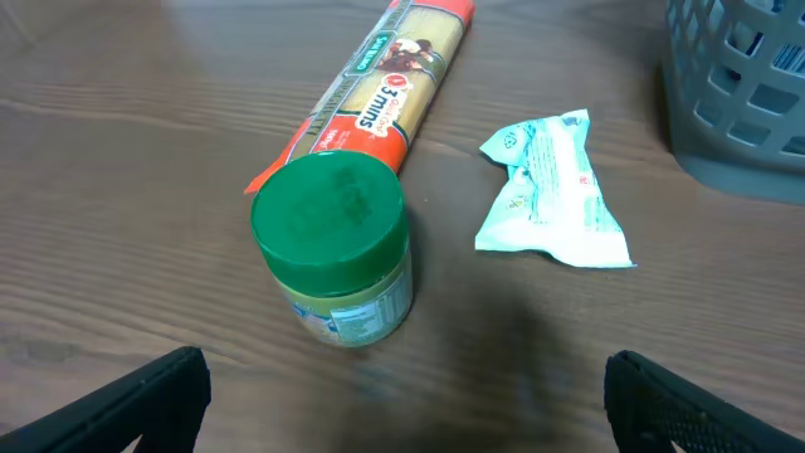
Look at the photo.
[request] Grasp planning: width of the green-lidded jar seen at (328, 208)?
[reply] 6.0 cm
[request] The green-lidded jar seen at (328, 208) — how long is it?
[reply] 9.8 cm
